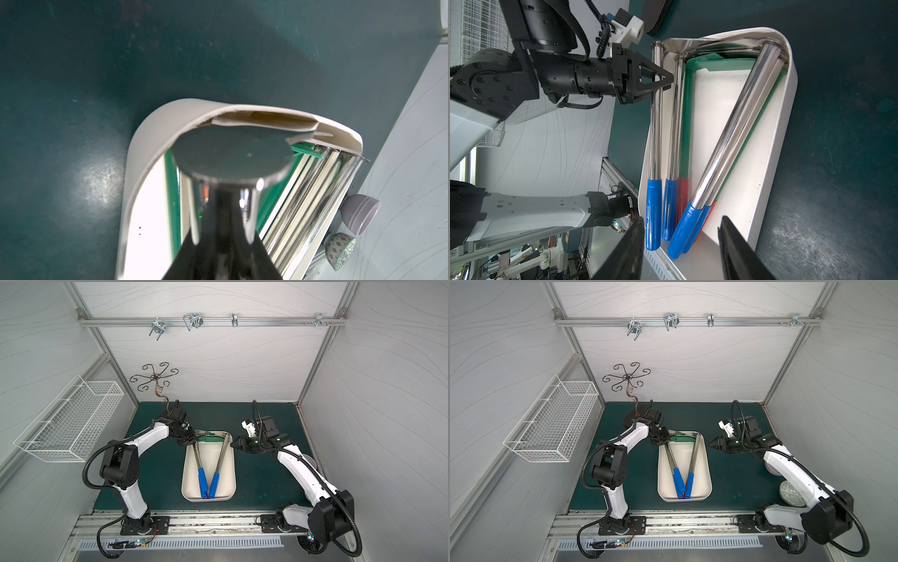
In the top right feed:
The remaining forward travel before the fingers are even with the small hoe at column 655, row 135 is 0.194 meters.
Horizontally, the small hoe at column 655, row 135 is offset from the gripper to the left.
